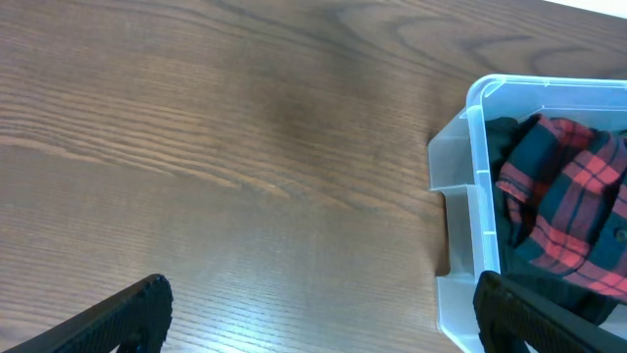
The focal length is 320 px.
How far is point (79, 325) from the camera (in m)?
0.07
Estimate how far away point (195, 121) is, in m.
0.38
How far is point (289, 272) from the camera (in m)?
0.36
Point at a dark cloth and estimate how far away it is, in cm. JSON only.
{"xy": [591, 305], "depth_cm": 33.1}
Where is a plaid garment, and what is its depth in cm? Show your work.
Location: (562, 180)
Edge pixels: (561, 119), (561, 277)
Span in the image = 277 - 119 = 158 px
Real span ≈ 16.0 cm
Depth = focal length · real span / span in the image = 320 · 16.0 / 158 = 32.4 cm
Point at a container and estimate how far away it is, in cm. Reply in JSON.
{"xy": [589, 101], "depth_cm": 30.3}
